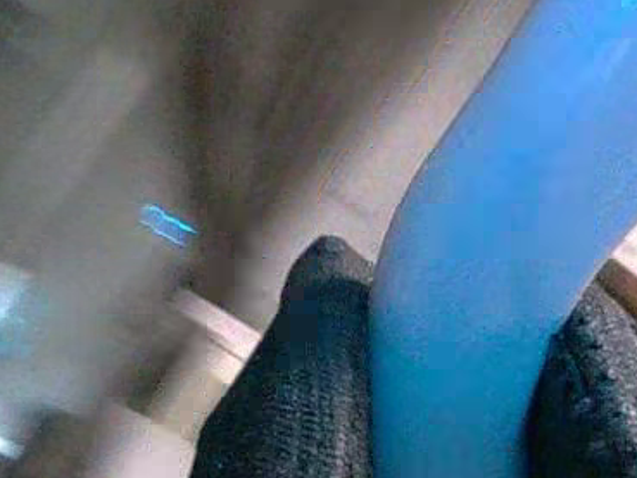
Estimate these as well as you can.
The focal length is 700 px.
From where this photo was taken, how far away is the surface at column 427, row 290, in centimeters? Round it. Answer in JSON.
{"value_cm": 7}

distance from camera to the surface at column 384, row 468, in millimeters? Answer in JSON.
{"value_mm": 77}

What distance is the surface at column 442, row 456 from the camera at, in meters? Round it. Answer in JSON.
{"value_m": 0.07}

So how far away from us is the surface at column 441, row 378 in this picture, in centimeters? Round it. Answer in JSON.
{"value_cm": 7}

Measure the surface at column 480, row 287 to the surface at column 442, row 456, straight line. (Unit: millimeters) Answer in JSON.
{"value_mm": 20}

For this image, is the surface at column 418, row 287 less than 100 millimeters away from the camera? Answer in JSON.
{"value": true}

